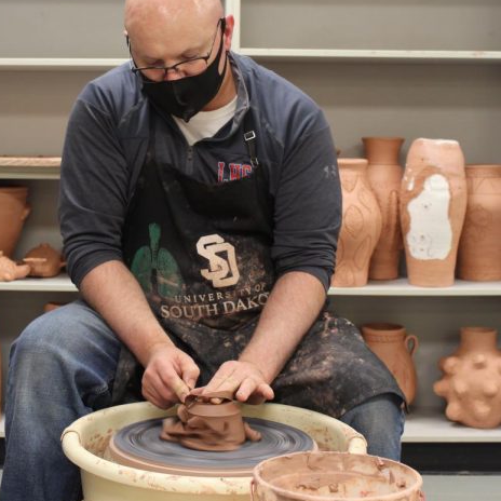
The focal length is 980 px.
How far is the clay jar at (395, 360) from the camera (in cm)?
361.3
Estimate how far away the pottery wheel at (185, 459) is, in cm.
161.9
